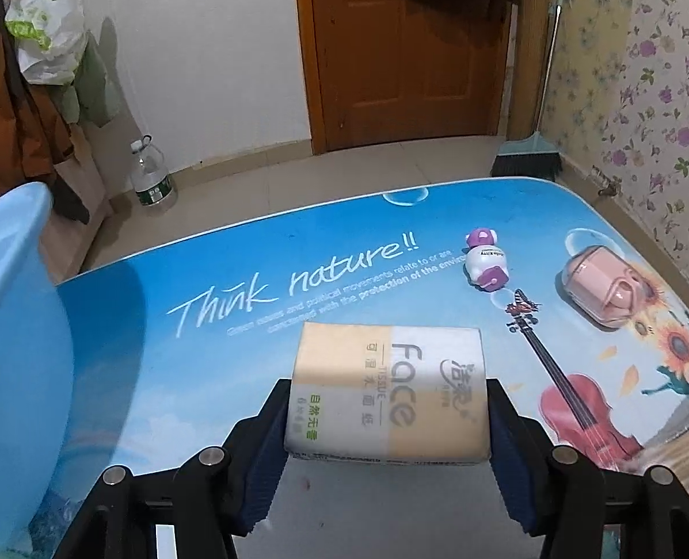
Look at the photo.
Q1. Report the depth value at the table at column 216, row 364.
A1. 16.5cm

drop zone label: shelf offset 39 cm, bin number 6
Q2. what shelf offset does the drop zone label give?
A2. the label gives a shelf offset of 39 cm.

Q3. How far into the scene is the spot at column 607, row 282, counting from the camera?
A3. 14.3cm

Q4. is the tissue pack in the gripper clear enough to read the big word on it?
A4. yes, it's sharp enough to read the word face on it.

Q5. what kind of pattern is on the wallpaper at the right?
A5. it has a floral pattern with purple flowers and leaves.

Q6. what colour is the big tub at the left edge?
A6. light blue

